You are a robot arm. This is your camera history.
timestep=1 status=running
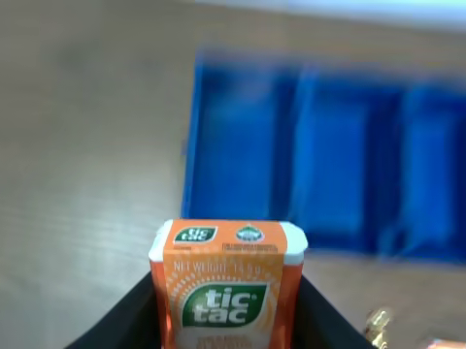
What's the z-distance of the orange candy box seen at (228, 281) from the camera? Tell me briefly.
Roughly 67 millimeters.
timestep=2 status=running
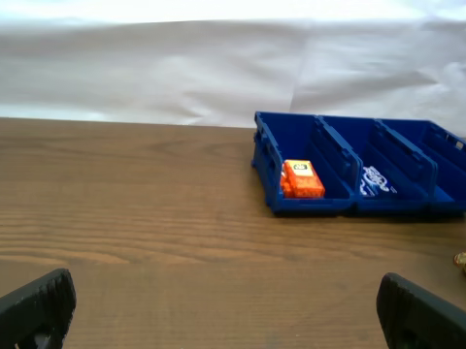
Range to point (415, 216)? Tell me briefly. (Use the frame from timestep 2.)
It's roughly 437 millimeters from the lens.
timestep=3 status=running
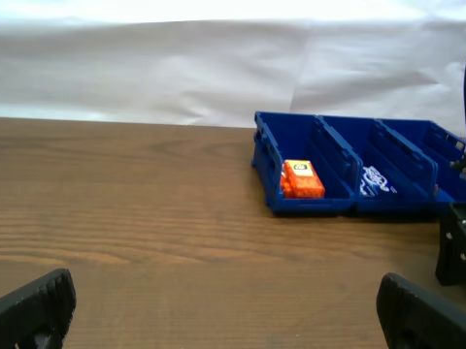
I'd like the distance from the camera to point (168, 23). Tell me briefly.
About 518 millimeters from the camera.
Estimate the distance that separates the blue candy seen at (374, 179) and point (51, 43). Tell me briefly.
Roughly 557 millimeters.
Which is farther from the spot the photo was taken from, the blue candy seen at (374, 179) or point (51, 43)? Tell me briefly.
Point (51, 43) is deeper.
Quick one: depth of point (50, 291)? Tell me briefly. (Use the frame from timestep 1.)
Point (50, 291) sits about 311 millimeters away.
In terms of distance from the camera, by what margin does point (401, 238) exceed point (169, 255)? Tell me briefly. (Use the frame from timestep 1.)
Point (401, 238) is farther by 257 millimeters.
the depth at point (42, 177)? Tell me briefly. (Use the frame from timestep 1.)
Estimated at 327 millimeters.
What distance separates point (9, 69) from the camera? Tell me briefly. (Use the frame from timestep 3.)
Its depth is about 530 millimeters.
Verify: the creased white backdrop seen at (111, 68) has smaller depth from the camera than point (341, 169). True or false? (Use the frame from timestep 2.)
false
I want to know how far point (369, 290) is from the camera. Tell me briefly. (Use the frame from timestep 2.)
Estimated at 319 millimeters.
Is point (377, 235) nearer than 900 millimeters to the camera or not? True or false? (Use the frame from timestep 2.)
true
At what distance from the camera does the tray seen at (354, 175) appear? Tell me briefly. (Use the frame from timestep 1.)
I'd estimate 359 millimeters.
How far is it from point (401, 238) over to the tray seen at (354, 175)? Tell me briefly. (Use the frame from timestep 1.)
Around 81 millimeters.
